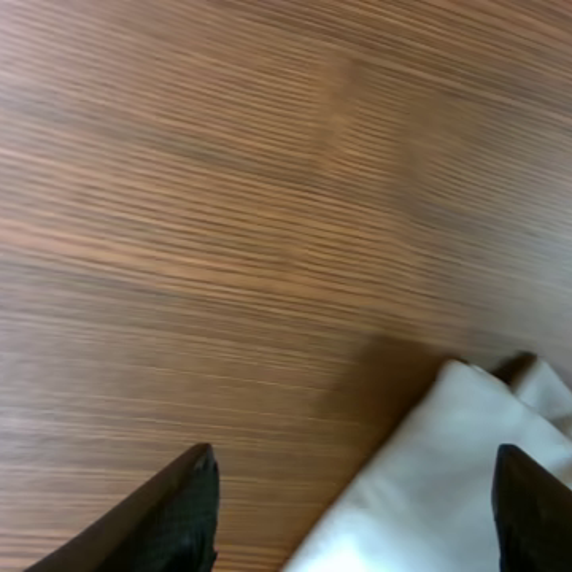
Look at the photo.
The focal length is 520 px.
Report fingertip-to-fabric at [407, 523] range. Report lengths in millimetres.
162 mm
